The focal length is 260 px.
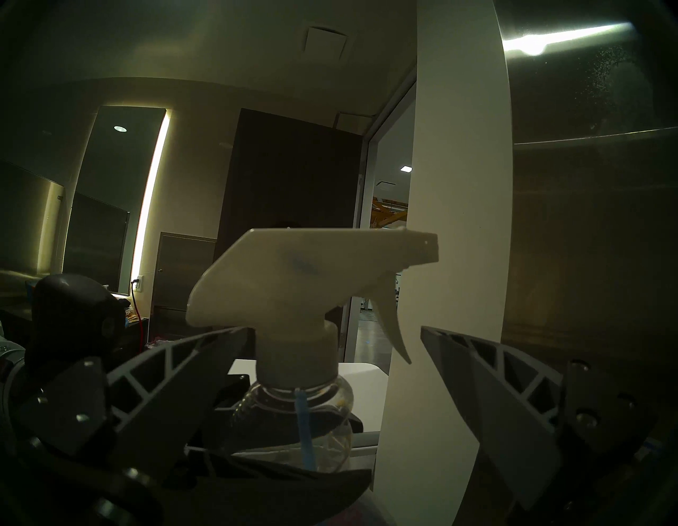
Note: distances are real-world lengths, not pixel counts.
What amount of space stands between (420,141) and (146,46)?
2.161m

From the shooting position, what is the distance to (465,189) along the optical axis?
339mm

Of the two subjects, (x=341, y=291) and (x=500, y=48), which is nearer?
(x=341, y=291)

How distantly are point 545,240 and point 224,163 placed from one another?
6.662 ft

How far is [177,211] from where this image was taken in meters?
1.771

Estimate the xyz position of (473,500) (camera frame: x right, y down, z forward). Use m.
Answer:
(0.121, 0.209, 0.177)

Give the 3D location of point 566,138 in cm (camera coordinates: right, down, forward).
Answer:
(16.6, -8.7, 15.1)

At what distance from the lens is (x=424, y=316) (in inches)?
15.82

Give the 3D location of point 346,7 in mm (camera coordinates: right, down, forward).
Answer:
(62, -1340, 1137)

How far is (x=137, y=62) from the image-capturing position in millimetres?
1526

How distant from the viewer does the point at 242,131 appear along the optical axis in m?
1.681

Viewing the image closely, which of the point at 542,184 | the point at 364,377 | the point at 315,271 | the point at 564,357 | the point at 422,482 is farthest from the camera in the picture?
the point at 364,377

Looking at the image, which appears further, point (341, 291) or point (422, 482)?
point (422, 482)

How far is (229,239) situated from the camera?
165.3 cm

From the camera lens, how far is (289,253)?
0.091 meters

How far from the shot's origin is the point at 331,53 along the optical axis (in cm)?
147.8

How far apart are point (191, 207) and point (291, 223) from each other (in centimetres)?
75.1

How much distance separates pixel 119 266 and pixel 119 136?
3.370ft

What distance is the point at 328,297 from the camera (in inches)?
3.72

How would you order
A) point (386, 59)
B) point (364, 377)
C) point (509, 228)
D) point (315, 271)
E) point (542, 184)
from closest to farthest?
1. point (315, 271)
2. point (542, 184)
3. point (509, 228)
4. point (364, 377)
5. point (386, 59)

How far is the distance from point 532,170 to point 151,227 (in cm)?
216.4

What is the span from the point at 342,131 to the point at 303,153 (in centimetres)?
36.3

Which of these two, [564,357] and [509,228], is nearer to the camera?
[564,357]
